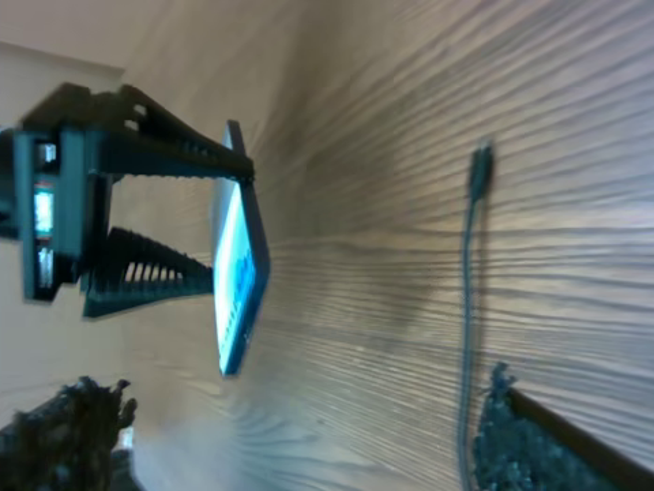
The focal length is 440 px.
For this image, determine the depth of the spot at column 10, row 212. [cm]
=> 19.5 centimetres, roughly.
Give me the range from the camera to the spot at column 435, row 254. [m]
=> 0.267 metres or so.
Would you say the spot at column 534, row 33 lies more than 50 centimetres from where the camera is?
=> nope
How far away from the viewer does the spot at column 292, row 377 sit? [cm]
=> 39.3 centimetres.
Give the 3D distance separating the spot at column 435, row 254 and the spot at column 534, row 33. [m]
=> It's about 0.124 metres.
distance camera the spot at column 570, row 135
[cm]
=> Roughly 20.7 centimetres.
